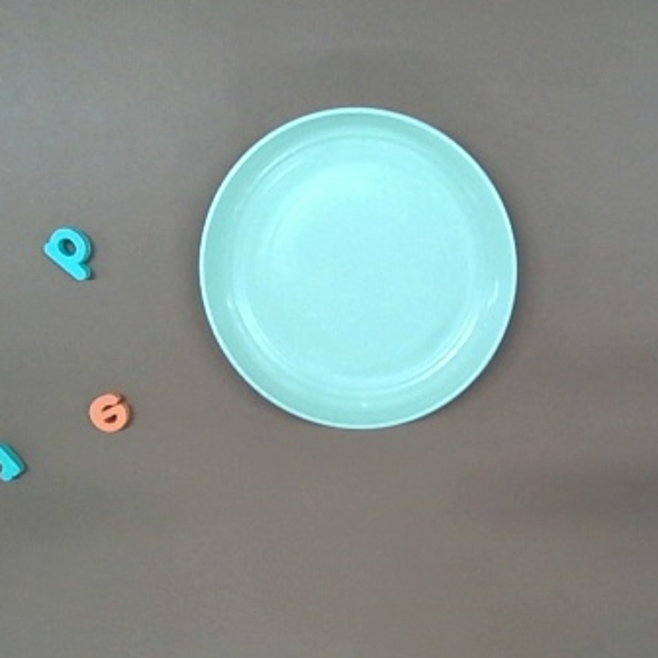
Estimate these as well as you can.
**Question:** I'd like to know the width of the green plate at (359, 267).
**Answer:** Around 19.9 centimeters

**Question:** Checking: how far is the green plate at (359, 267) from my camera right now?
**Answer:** Around 49.2 centimeters

